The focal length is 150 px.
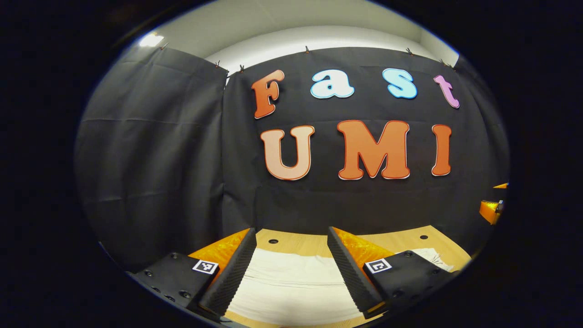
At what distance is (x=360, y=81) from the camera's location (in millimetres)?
616

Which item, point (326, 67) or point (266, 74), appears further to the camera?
point (266, 74)

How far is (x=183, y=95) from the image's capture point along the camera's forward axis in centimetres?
69.0

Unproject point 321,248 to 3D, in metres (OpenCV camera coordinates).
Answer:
(0.159, 0.485, 0.630)

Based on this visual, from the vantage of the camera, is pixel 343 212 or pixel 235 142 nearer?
pixel 343 212

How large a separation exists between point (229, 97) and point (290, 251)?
4.052ft

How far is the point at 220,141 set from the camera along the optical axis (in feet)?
3.095

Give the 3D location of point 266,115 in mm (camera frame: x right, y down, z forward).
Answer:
(-160, -364, 880)

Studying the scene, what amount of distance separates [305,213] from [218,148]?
0.756 meters

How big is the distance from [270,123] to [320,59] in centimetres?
61.1

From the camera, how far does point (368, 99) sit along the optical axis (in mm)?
611

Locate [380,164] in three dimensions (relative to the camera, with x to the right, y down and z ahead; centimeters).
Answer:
(43.0, -0.8, 60.4)

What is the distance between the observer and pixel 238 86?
94.7 centimetres

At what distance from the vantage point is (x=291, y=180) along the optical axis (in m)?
0.817

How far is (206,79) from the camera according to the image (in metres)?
0.845

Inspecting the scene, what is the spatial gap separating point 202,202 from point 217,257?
0.891 metres

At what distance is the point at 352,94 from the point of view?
646mm

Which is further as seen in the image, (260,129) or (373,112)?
(260,129)

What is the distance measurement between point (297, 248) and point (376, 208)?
475mm

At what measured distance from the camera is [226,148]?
3.050 feet

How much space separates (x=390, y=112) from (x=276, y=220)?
38.31 inches
